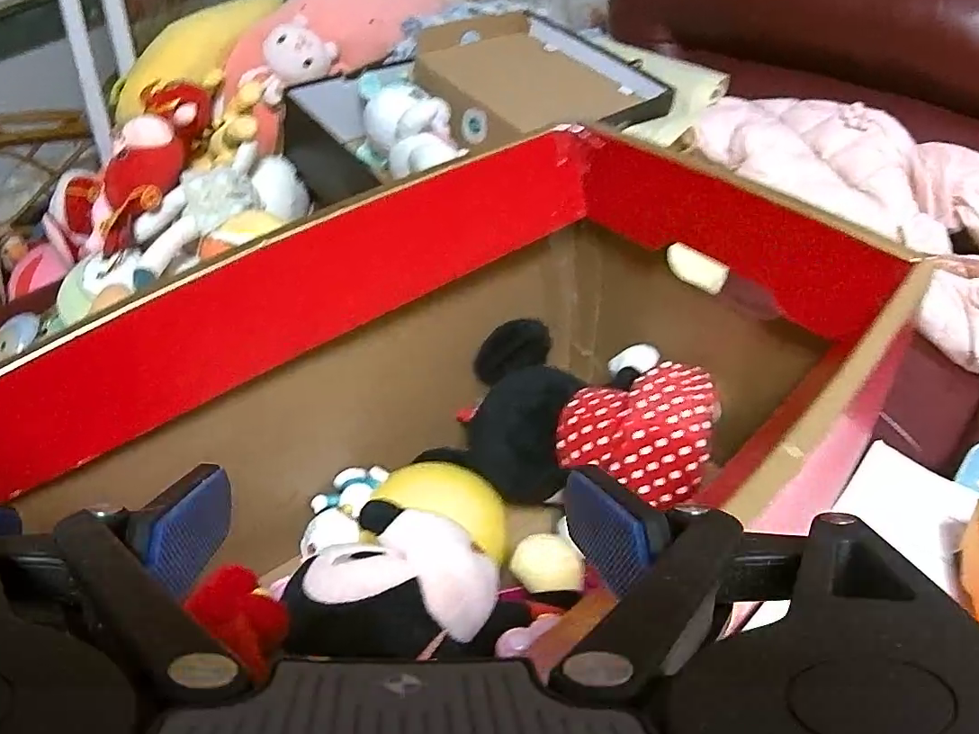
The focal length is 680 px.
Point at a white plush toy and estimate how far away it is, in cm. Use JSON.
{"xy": [407, 122], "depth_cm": 89.5}
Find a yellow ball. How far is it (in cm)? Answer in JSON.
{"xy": [441, 487], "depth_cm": 42.3}
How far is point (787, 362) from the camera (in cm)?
38.2
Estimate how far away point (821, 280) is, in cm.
33.6
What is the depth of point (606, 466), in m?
0.401
